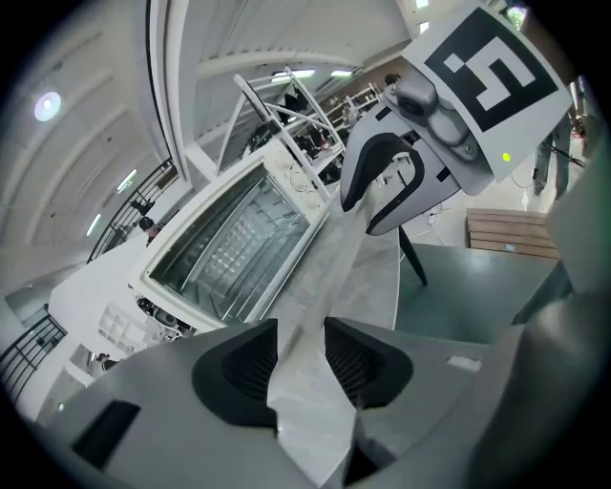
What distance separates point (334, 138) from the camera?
1237 millimetres

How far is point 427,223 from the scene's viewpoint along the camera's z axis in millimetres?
1212

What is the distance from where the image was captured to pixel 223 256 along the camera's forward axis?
0.447 meters

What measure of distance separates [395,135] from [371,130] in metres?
0.021

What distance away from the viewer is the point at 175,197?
3413mm

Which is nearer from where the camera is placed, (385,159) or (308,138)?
(385,159)

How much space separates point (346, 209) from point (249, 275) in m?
0.417

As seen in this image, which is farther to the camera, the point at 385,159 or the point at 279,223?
the point at 279,223

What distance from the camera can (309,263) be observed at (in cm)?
35.0

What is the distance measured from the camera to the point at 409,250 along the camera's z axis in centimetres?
57.4

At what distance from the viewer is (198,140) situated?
87.45 inches

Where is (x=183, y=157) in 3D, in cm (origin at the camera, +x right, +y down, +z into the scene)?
(-243.9, -177.3, 211.2)

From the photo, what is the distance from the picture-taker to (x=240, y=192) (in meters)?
0.283

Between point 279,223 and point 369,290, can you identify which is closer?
point 369,290

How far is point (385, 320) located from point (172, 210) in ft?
18.290

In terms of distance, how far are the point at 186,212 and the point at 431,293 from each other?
1131mm

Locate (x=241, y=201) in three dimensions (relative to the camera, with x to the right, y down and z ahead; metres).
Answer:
(-0.138, -0.093, 0.288)

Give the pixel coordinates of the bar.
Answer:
[329,259]
